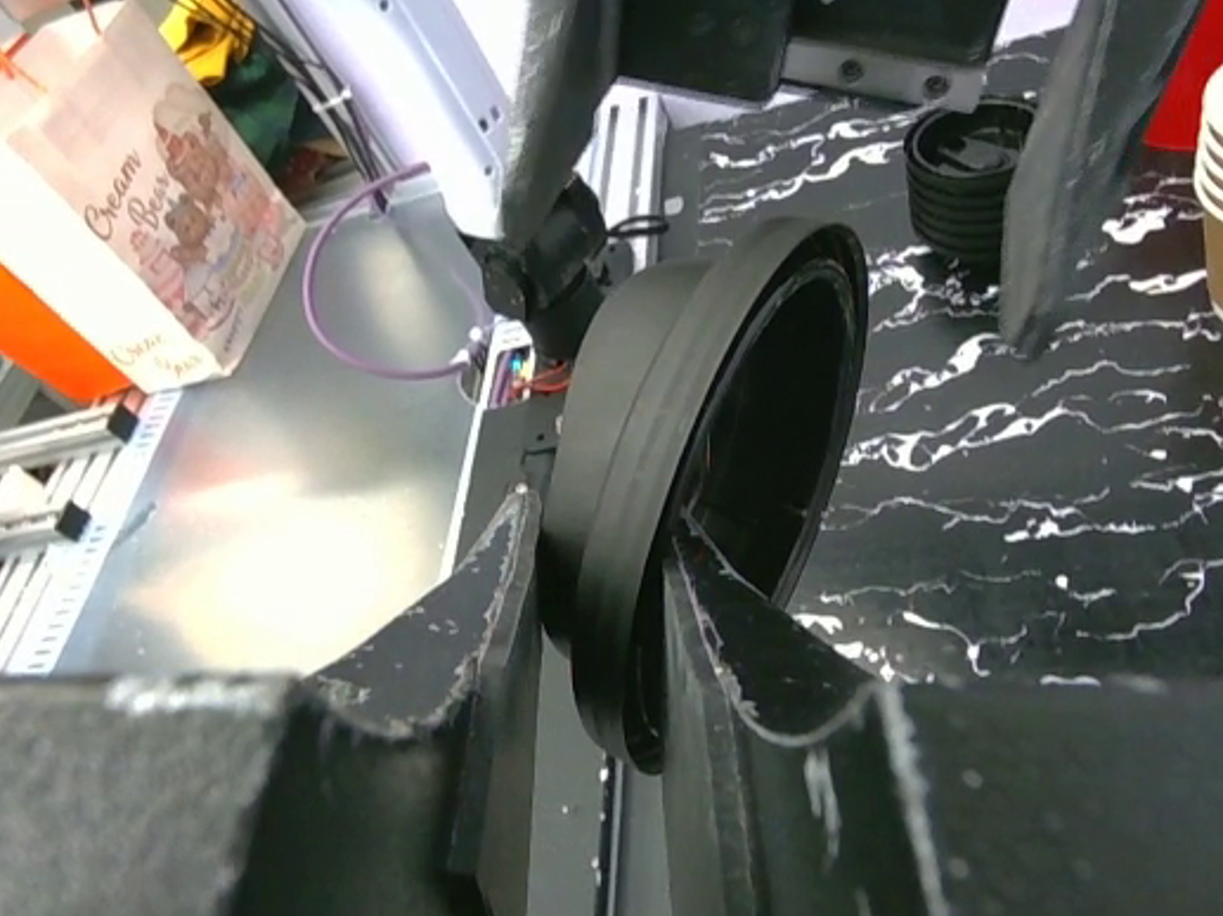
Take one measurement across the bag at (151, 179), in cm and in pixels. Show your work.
Actual span ≈ 22.6 cm
Edge pixels: (41, 295), (216, 112)
Span in the image = √((216 − 41)² + (295 − 112)²) = 253 px
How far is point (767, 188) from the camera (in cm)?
74.2
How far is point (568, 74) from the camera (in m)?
0.178
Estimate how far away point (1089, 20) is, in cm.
15.9
